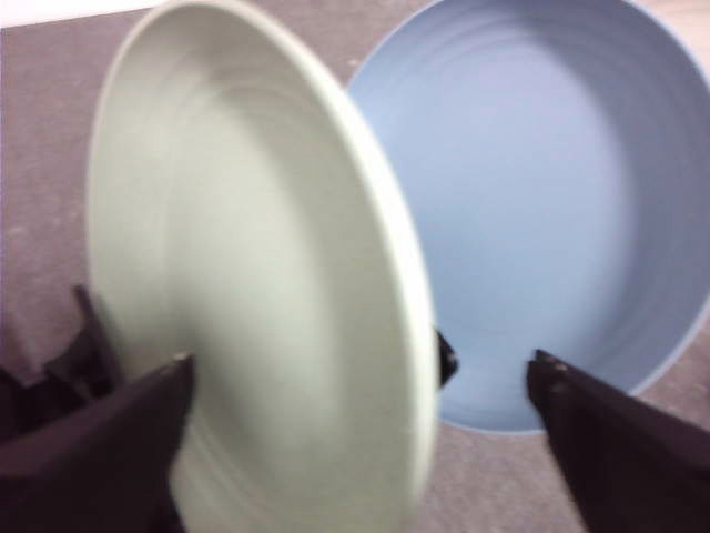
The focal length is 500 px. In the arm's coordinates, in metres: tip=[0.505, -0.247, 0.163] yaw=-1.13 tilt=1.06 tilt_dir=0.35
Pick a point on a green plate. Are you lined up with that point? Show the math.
Green plate: at (256, 289)
Where the gripper would land, going straight down: (355, 391)
Error right in the picture: about -0.034 m
Error up in the picture: about 0.052 m
Picture right, in the arm's axes = (cos(yaw), sin(yaw)) = (cos(-1.13), sin(-1.13)) = (0.427, -0.904)
Picture up, in the arm's axes = (-sin(yaw), cos(yaw)) = (0.904, 0.427)
Move = error right * picture right + error up * picture up = -0.034 * (0.427, -0.904) + 0.052 * (0.904, 0.427) = (0.032, 0.053) m
Target = tip + move = (0.505, -0.247) + (0.032, 0.053) = (0.537, -0.194) m
Distance to move = sqrt(0.032^2 + 0.053^2) = 0.062 m
Lined up (within 0.02 m)? 0.062 >= 0.02, so no
